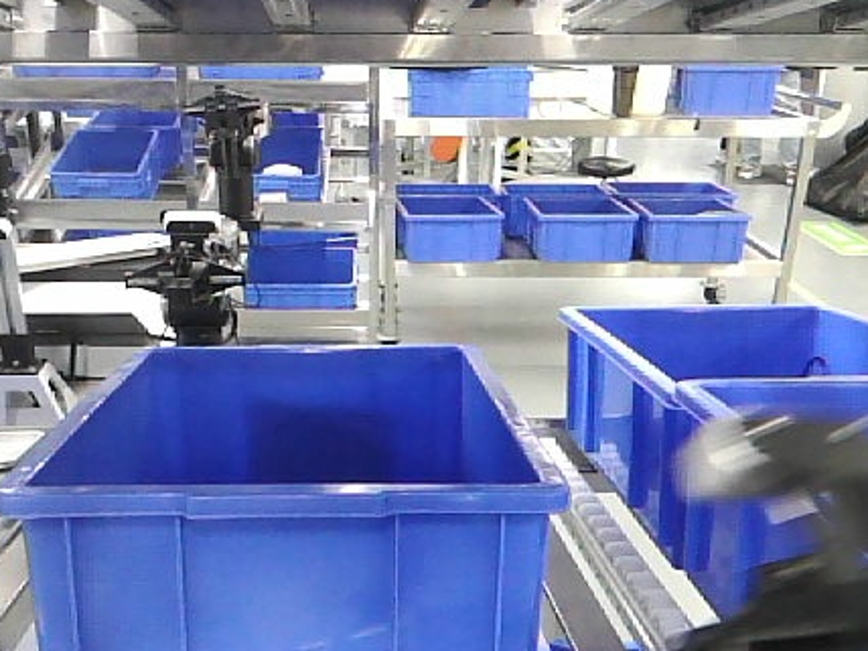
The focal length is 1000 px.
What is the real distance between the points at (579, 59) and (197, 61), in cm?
42.3
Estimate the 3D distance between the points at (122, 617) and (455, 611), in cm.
21.4
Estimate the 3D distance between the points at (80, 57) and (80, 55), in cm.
0.2
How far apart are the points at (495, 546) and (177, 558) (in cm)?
20.1
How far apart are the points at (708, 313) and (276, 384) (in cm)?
59.9
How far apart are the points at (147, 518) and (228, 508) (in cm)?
5.2
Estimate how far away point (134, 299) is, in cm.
180.7
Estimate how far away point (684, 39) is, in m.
1.12
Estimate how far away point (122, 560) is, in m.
0.63
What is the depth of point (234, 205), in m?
2.02
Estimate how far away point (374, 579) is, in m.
0.64
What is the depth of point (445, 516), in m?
0.62
